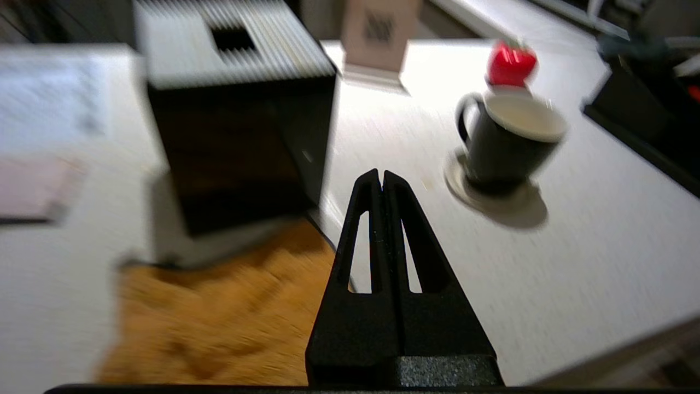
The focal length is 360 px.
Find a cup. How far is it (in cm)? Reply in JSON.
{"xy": [514, 138], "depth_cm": 35.2}
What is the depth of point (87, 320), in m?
0.26
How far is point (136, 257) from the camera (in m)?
0.29
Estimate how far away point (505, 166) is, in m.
0.38
